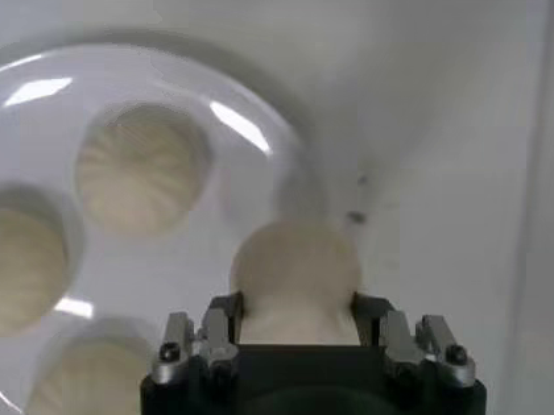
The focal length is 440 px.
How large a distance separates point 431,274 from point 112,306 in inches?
9.95

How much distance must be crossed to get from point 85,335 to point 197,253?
0.316 feet

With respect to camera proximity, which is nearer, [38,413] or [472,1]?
[38,413]

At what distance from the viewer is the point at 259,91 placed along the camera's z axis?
1.108ft

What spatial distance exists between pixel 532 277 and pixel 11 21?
1.511 ft

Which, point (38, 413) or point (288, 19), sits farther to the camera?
point (288, 19)

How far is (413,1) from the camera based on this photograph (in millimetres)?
364

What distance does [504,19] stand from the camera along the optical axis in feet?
1.249

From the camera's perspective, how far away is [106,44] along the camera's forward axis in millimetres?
291

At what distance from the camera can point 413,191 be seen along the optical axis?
1.189 ft

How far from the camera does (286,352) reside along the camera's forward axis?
0.162m

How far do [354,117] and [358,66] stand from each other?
4.2 centimetres

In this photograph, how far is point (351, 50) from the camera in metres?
0.353

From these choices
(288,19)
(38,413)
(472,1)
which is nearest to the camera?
(38,413)

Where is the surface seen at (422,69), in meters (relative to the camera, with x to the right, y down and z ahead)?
(0.122, -0.116, 0.365)

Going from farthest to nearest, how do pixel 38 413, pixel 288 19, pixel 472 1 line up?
pixel 472 1 → pixel 288 19 → pixel 38 413

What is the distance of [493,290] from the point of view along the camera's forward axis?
0.374 meters

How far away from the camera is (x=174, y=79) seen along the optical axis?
0.298 m

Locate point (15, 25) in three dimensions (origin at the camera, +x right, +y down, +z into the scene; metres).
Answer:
(-0.184, -0.128, 0.304)

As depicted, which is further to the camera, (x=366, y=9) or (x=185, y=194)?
(x=366, y=9)

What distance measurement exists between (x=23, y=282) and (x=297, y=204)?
20.0 centimetres

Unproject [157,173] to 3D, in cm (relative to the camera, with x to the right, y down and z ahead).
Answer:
(-8.6, -2.5, 31.6)

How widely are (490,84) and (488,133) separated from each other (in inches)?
1.68
